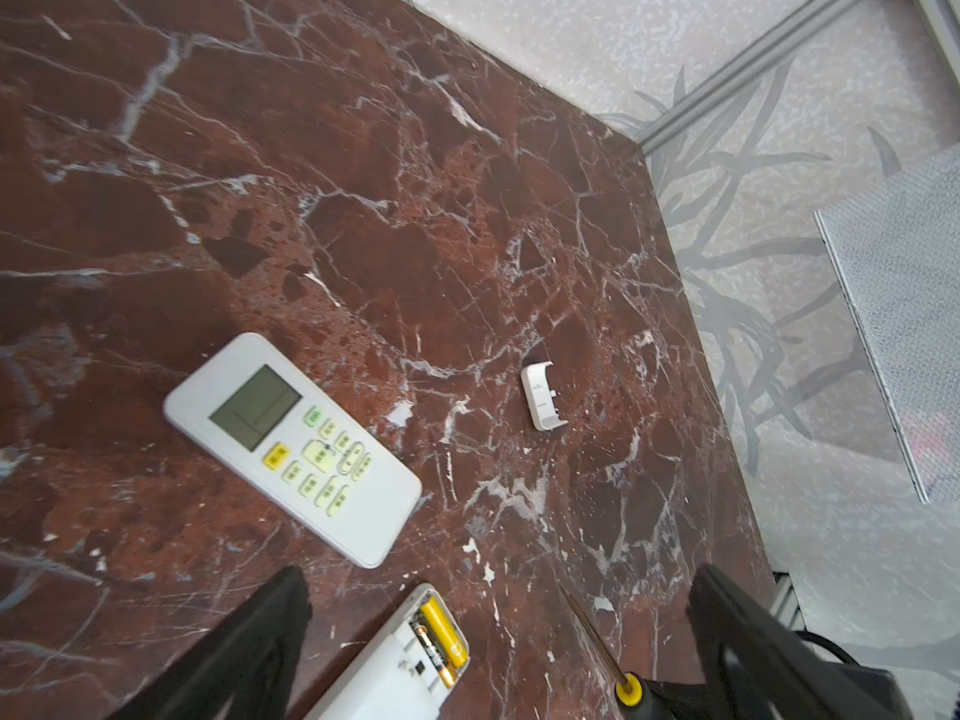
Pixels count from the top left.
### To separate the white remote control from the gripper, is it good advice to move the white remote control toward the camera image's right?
No

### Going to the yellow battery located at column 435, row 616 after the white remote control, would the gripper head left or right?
Right

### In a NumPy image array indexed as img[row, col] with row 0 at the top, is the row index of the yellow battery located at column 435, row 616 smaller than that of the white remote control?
No

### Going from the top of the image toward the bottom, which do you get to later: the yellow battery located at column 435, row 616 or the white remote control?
The yellow battery

